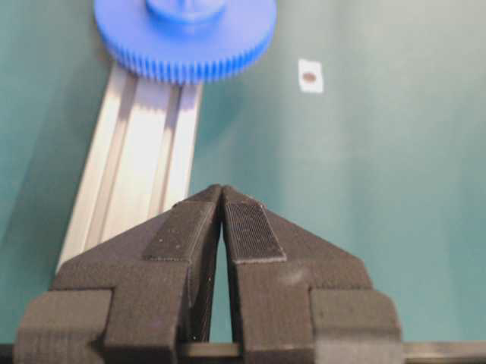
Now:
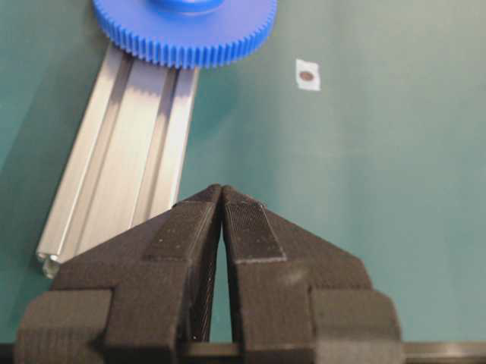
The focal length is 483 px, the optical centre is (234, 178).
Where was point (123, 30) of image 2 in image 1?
[126, 50]
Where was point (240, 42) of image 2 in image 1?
[240, 55]
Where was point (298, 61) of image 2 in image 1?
[300, 61]
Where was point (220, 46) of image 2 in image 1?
[221, 61]
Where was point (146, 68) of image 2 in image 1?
[151, 84]
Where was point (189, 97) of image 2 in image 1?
[194, 109]
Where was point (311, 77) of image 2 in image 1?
[314, 79]
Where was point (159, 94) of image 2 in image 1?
[164, 108]
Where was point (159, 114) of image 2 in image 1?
[166, 128]
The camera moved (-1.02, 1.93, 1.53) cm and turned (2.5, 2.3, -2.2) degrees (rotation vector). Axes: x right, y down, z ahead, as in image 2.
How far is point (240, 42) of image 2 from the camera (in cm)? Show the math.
Match in image 1: (240, 55)
Lens distortion: small
Corrected for the turn = (240, 55) rotated by (-2.5, -2.3, 2.2) degrees = (225, 77)
Disparity in y = 77 − 42 = 35 px
Pixels from centre = 77 − 178 = -101 px
Depth = (focal length × move down − pixels from centre × move ahead) ÷ disparity = (483 × 1.93 − (-101) × 1.53) ÷ 35 = (932.19 − (-154.53)) ÷ 35 = 1086.72 ÷ 35 = 31.0 cm
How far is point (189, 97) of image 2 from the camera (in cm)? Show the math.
Match in image 1: (194, 109)
Lens distortion: small
Corrected for the turn = (194, 109) rotated by (-2.5, -2.3, 2.2) degrees = (177, 128)
Disparity in y = 128 − 97 = 31 px
Pixels from centre = 128 − 178 = -50 px
Depth = (focal length × move down − pixels from centre × move ahead) ÷ disparity = (483 × 1.93 − (-50) × 1.53) ÷ 31 = (932.19 − (-76.5)) ÷ 31 = 1008.69 ÷ 31 = 32.5 cm
